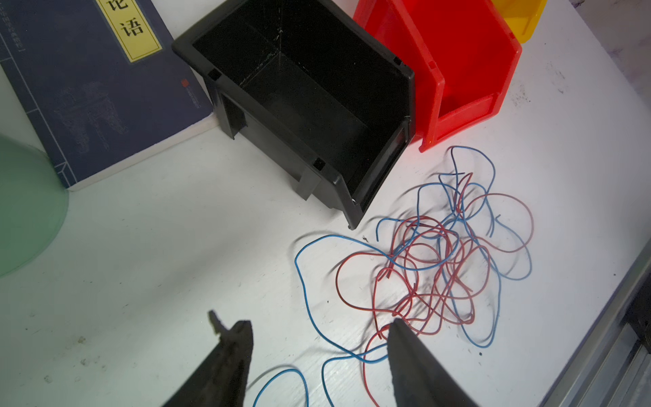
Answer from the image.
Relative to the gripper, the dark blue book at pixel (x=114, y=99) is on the left.
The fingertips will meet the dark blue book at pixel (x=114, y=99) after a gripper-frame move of 18.0 cm left, 7.2 cm up and 15.1 cm forward.
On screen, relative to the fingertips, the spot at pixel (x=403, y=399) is lower.
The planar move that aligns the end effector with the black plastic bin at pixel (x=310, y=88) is 1.2 cm left and 7.8 cm up.
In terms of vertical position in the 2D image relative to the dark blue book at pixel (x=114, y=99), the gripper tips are further down.
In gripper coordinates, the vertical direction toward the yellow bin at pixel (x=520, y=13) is up.
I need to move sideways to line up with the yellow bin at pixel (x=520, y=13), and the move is 27.0 cm right.
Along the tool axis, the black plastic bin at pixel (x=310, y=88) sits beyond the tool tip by 21.4 cm.
